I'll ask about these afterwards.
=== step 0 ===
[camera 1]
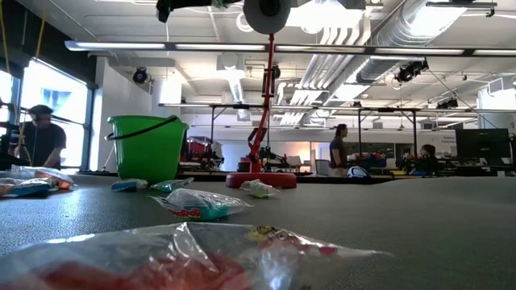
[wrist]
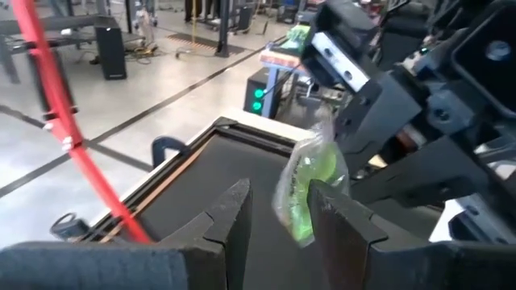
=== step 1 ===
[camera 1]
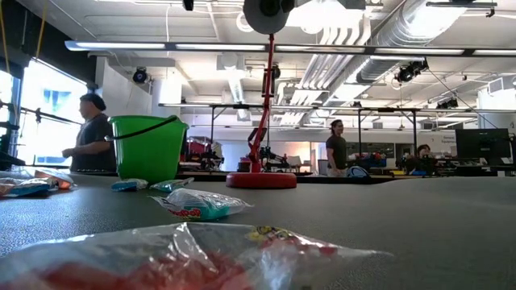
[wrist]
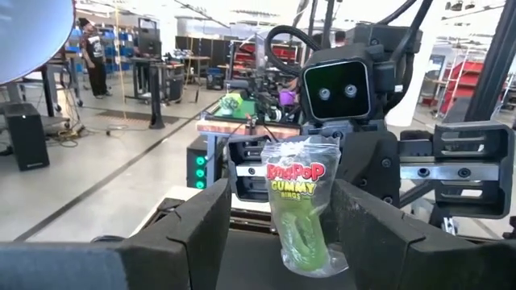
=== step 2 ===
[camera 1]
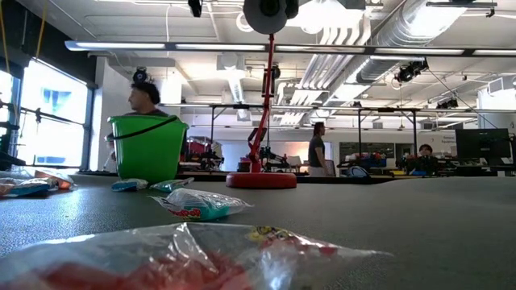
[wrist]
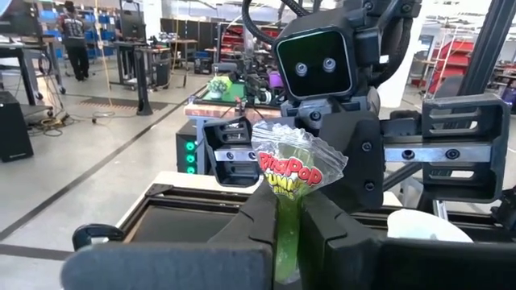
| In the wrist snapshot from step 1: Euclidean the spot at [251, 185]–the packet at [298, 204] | 12 cm |
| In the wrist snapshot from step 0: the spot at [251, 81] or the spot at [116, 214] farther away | the spot at [251, 81] |
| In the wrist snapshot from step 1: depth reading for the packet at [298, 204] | 11 cm |
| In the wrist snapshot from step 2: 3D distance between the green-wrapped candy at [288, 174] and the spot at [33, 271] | 202 cm |
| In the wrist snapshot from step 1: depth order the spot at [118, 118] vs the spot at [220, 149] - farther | the spot at [118, 118] |
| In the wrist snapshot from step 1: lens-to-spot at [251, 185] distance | 23 cm |
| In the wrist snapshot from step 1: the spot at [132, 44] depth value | 516 cm |
